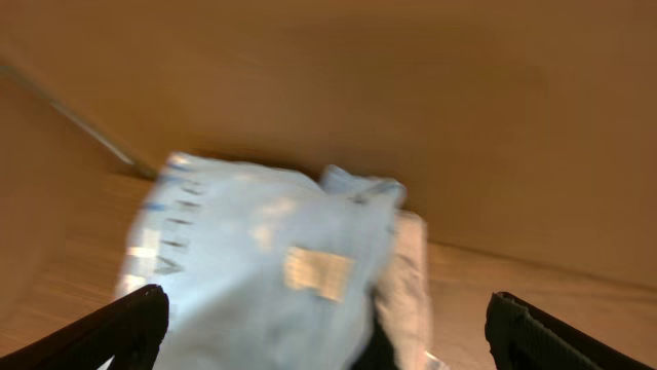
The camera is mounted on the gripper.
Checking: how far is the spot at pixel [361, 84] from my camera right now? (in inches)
7.5 in.
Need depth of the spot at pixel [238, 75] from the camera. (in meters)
0.213 m.
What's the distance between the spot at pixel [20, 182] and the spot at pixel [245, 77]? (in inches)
14.0 in.
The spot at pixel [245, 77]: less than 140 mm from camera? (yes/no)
No.
